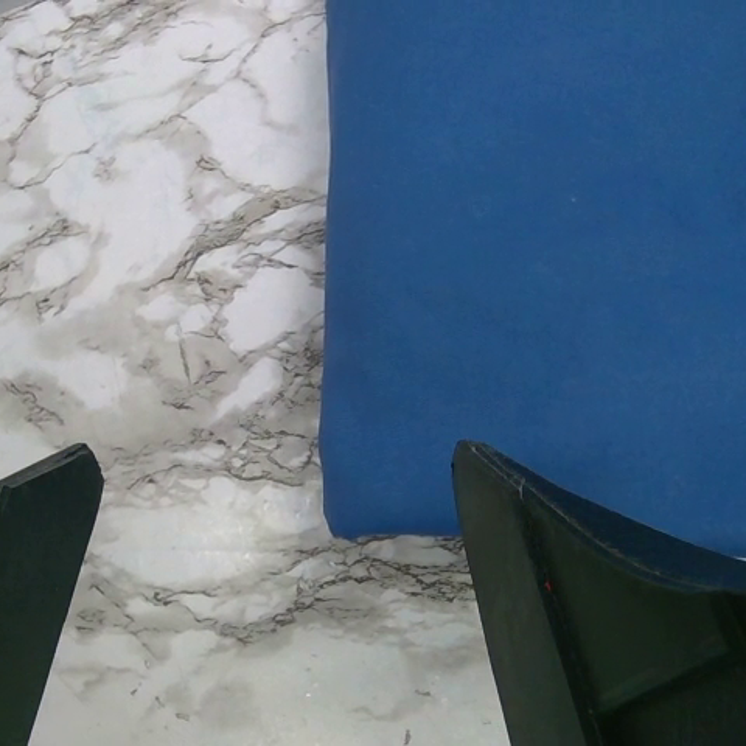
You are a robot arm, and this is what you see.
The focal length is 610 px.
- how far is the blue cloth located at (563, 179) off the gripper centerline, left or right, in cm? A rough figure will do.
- Right by 11 cm
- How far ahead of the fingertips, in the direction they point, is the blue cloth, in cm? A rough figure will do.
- 13 cm
